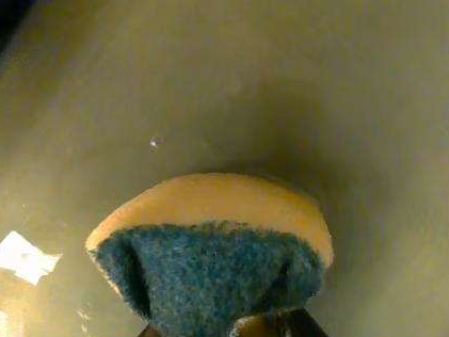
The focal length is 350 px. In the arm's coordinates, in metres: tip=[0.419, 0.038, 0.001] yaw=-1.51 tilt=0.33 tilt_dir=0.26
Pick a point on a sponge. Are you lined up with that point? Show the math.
Sponge: pixel (209, 251)
Going straight down, the gripper lands at: (232, 315)
Offset right in the picture ≈ -0.002 m
Offset up in the picture ≈ 0.026 m
Picture right, in the arm's axes = (cos(yaw), sin(yaw)) = (cos(-1.51), sin(-1.51)) = (0.061, -0.998)
Picture up, in the arm's axes = (-sin(yaw), cos(yaw)) = (0.998, 0.061)
Move = offset right * picture right + offset up * picture up = -0.002 * (0.061, -0.998) + 0.026 * (0.998, 0.061) = (0.026, 0.004) m
New position = tip + move = (0.419, 0.038) + (0.026, 0.004) = (0.445, 0.042) m
Length of the move = sqrt(0.026^2 + 0.004^2) = 0.026 m
Lined up (within 0.02 m)? 0.026 >= 0.02, so no
